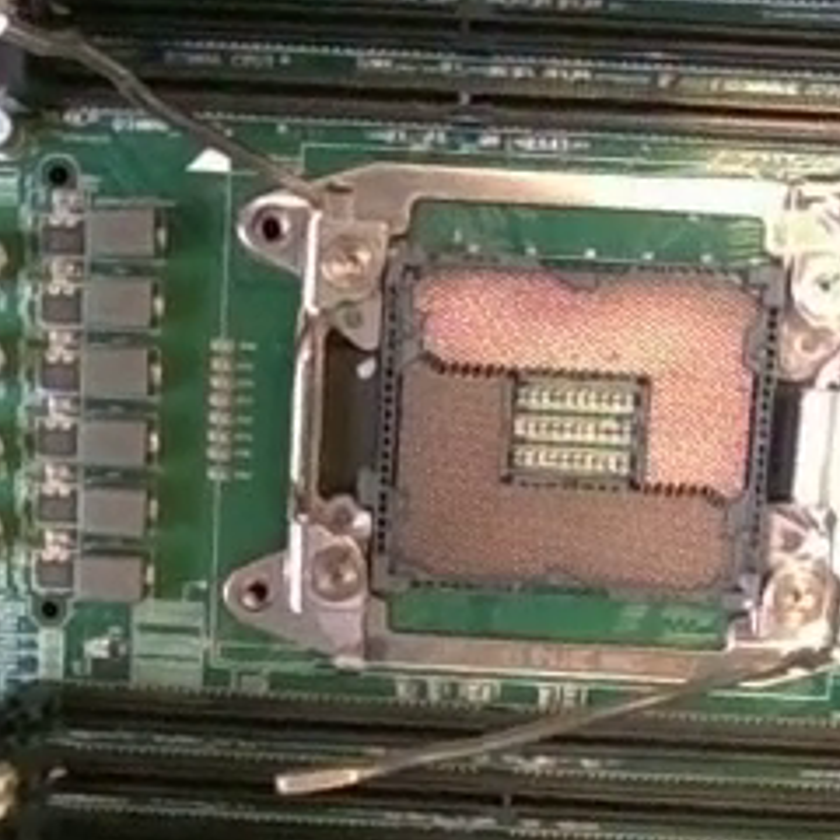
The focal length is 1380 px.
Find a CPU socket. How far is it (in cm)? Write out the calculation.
Pixel: (575, 463)
Opposite edges: (567, 672), (591, 175)
Size in the image = √((591 − 567)² + (672 − 175)²) = 498 px
Real size ≈ 7.6 cm
Depth = focal length × real size / size in the image = 1380 × 7.6 / 498 = 21.1 cm
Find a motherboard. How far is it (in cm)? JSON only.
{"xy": [236, 309], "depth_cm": 21.0}
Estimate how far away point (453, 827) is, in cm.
21.9
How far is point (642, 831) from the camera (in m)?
0.218
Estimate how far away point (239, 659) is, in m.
0.218
